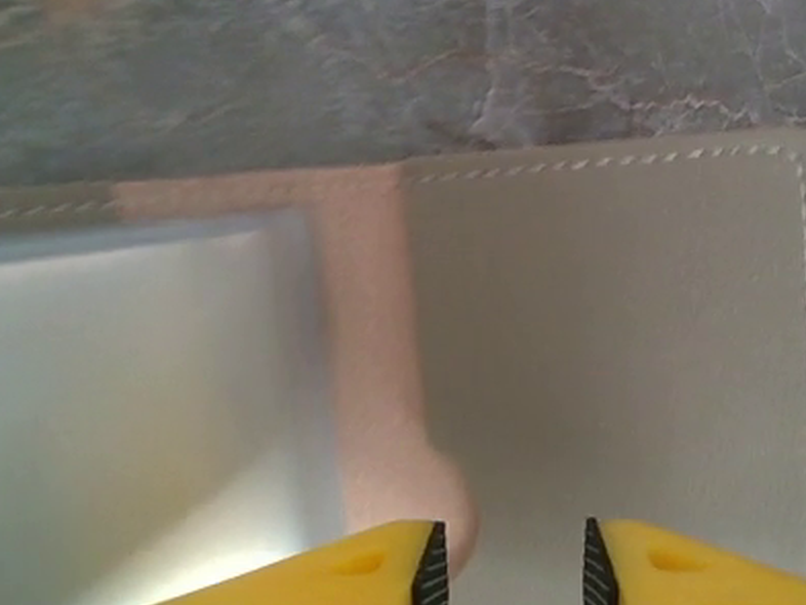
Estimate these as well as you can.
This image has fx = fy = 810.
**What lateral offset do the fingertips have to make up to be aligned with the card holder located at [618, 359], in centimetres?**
1.7 cm right

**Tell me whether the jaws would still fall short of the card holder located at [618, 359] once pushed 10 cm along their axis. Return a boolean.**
false

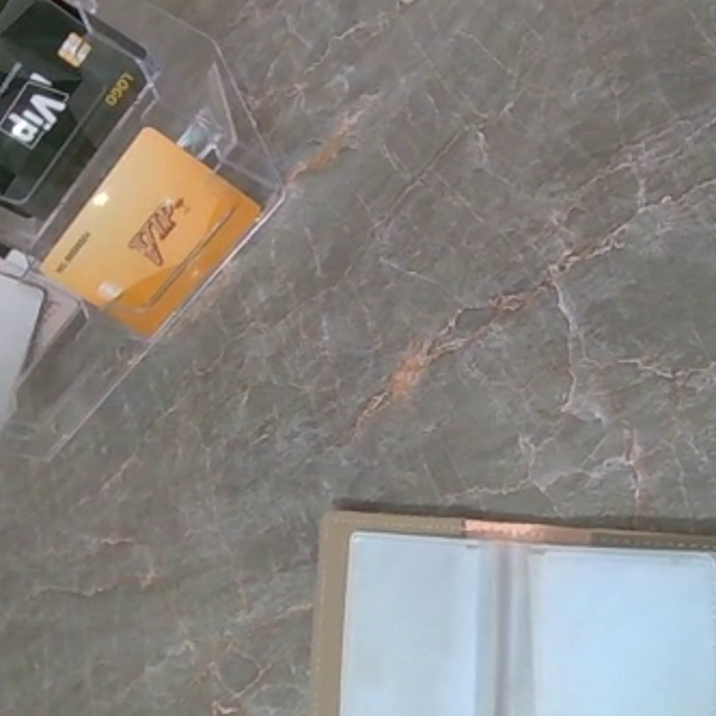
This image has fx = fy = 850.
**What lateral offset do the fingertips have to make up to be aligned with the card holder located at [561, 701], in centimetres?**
4.4 cm right

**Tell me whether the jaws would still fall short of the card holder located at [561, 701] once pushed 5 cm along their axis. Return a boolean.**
true

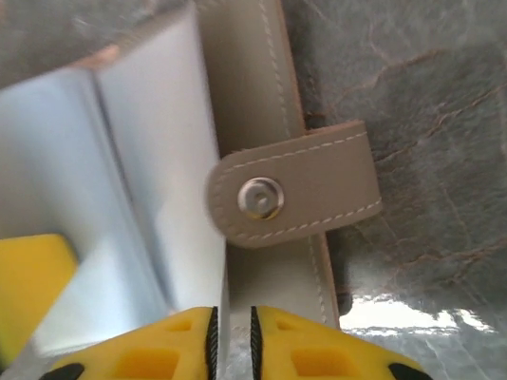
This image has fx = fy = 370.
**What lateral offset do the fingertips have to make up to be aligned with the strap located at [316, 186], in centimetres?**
1.9 cm right

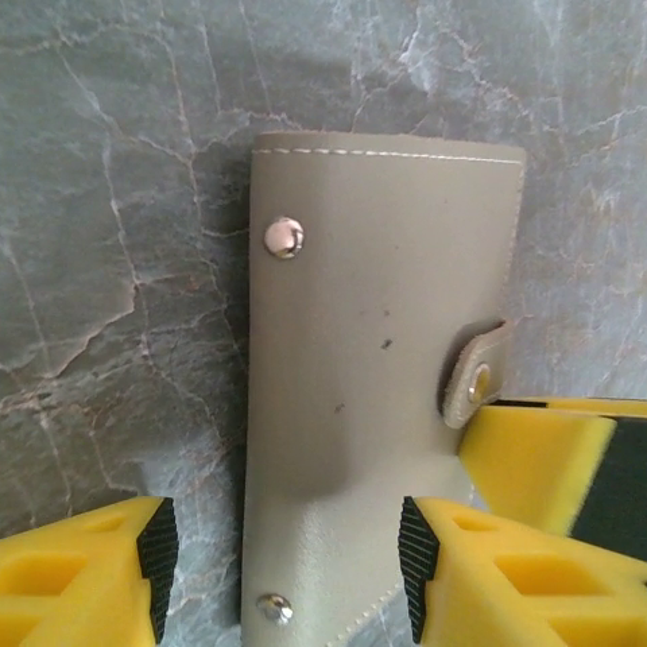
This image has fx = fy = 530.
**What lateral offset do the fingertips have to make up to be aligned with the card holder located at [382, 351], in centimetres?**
1.8 cm right

